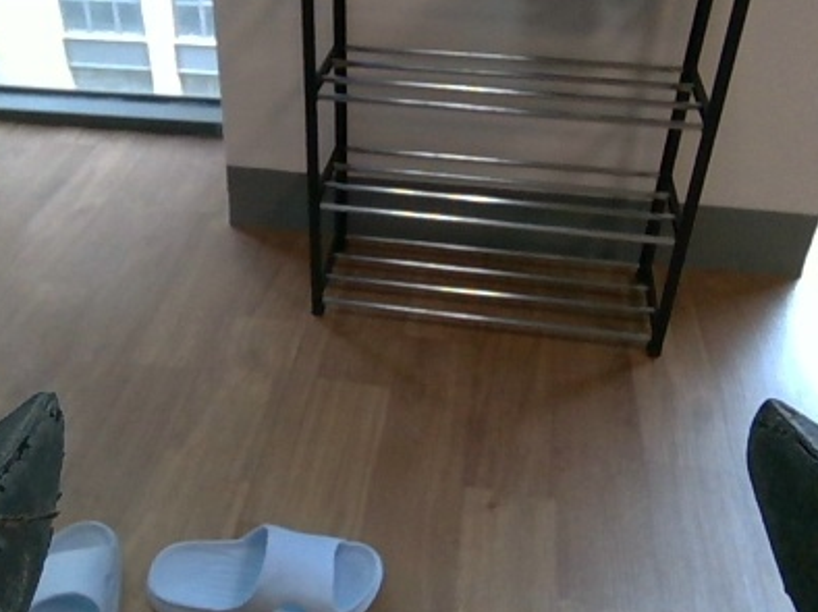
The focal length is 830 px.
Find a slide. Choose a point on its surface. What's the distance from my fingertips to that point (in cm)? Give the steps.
Where the fingertips would meet: pixel (403, 421), depth ~ 10.0 cm
Slide: pixel (268, 581), depth ~ 76.6 cm
Ahead = object depth - fingertip depth = 76.6 - 10.0 = 66.6 cm
Right of the fingertips ~ -7.3 cm
Down from the fingertips ~ 30.0 cm
Total distance = sqrt(ahead**2 + right**2 + down**2) = sqrt(66.6**2 + (-7.3)**2 + 30.0**2) = 73.4 cm
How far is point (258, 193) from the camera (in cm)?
131.9
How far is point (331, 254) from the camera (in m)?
1.238
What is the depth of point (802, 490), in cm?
8.8
